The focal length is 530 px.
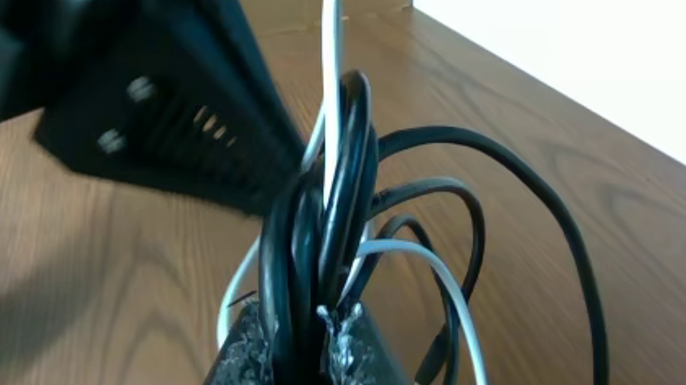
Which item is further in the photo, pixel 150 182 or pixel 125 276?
pixel 125 276

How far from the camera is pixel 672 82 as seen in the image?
1.900 ft

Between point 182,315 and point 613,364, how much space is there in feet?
1.12

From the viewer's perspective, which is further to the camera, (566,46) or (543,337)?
(566,46)

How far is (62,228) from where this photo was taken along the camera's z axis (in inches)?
21.99

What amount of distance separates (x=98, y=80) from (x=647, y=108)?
0.63 m

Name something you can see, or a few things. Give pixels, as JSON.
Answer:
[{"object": "white cable", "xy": [334, 52]}]

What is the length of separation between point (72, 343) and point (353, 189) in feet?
1.41

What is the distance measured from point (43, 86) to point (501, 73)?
2.407 ft

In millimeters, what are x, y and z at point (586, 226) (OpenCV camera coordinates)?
(230, 32, 529)

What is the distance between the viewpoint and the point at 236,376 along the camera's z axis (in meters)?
0.07

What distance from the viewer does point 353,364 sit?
0.07 m

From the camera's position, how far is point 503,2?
78.8 cm

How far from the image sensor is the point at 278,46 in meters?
0.92

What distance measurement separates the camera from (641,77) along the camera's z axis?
61.3 cm

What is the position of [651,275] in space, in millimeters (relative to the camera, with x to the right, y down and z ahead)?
(260, 69, 478)

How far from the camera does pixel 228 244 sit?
527mm

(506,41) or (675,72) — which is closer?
(675,72)
